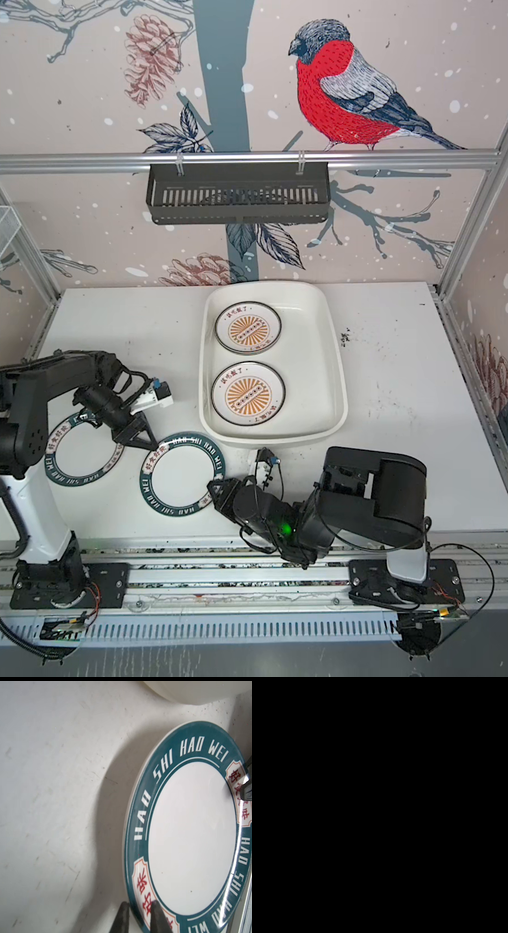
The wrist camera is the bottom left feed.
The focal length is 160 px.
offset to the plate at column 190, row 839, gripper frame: 45 mm right, 11 mm up, 52 mm forward.
